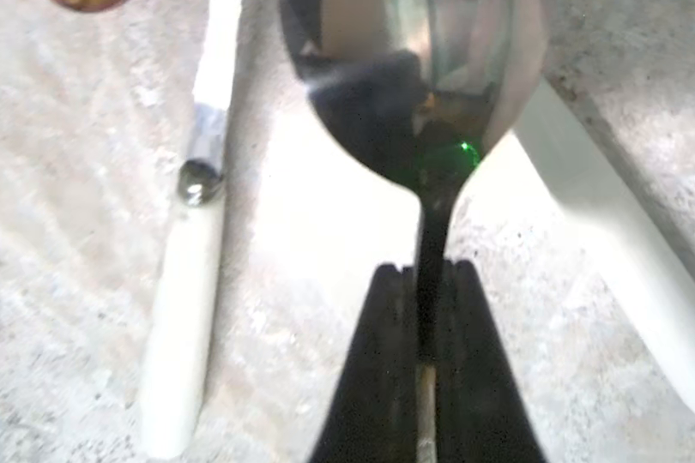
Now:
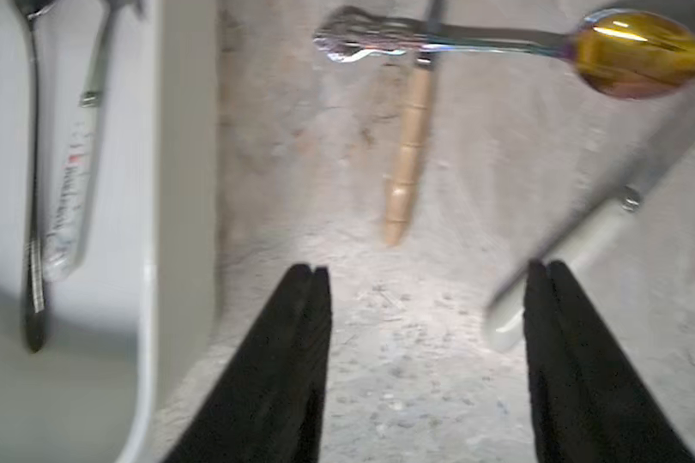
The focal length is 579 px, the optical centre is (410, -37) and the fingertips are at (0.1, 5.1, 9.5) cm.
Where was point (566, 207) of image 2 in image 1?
[166, 209]
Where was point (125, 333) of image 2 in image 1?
out of view
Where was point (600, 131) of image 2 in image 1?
[149, 66]
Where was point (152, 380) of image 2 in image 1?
out of view
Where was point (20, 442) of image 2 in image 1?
out of view
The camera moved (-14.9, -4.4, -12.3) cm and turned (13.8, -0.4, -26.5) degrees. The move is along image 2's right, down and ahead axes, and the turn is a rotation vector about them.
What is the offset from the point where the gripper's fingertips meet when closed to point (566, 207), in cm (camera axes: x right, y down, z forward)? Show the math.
Same point in image 1: (166, 209)
Lens distortion: small
Corrected for the turn = (166, 209) rotated by (-13.8, 0.4, 26.5) degrees = (16, 229)
Parallax in x = 16 - 566 = -550 px
Pixels from centre = 16 - 410 = -394 px
Depth = (focal length * move right - pixels from centre * move ahead) / parallax = (579 * (-14.9) - (-394) * (-12.3)) / (-550) = (-8627.1 - 4846.2) / (-550) = -13473.3 / (-550) = 24.5 cm
Right of the camera ≈ 6.6 cm
Down from the camera ≈ 9.7 cm
From the fingertips = (right, down, depth) - fingertips = (6.6, 9.7, 24.5) - (0.1, 5.1, 9.5) = (6.5, 4.6, 15.0) cm
Between the fingers? no
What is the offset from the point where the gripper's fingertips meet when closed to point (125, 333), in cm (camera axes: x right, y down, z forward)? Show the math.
Same point in image 1: out of view, so can't triangulate
Estimated depth ≈ 28.3 cm
Right of the camera ≈ -14.0 cm
Down from the camera ≈ 16.9 cm
From the fingertips = (right, down, depth) - fingertips = (-14.0, 16.9, 28.3) - (0.1, 5.1, 9.5) = (-14.1, 11.8, 18.8) cm
Between the fingers? no
